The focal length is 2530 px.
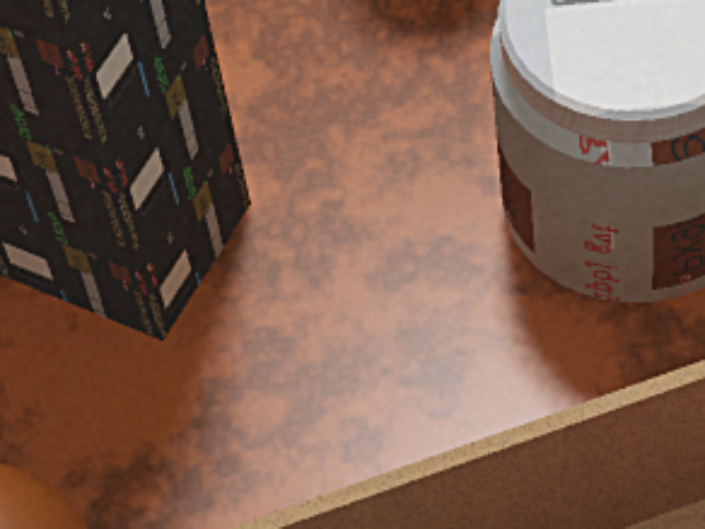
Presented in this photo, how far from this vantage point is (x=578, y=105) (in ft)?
2.354

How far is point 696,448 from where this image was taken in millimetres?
723

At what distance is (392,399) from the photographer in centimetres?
78.4

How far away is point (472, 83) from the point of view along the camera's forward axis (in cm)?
84.8

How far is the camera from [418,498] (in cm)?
69.1

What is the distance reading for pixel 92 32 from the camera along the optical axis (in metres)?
0.686

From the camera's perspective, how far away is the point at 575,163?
28.86 inches

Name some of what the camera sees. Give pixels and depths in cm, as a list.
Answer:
- jar (636, 105): 71.4 cm
